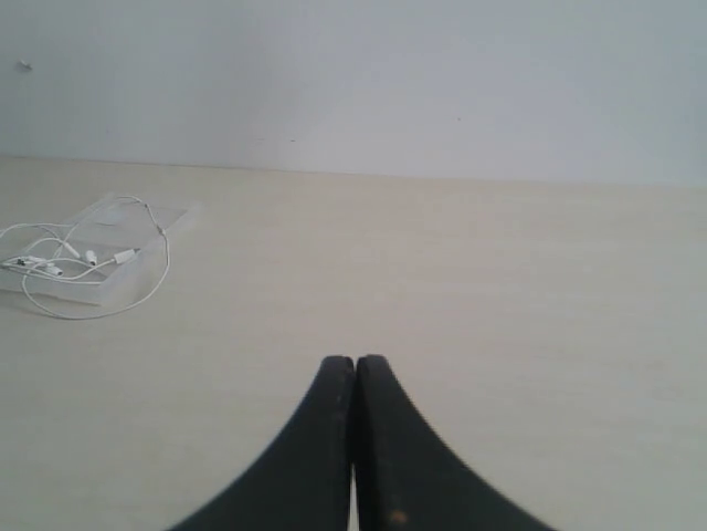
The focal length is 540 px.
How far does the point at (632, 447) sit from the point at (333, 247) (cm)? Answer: ~31.1 cm
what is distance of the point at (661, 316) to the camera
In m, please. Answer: ~0.456 m
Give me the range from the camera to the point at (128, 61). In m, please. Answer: ~0.671 m
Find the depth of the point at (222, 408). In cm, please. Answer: ~36.6 cm
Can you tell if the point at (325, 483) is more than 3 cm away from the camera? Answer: yes
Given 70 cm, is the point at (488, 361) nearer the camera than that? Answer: yes
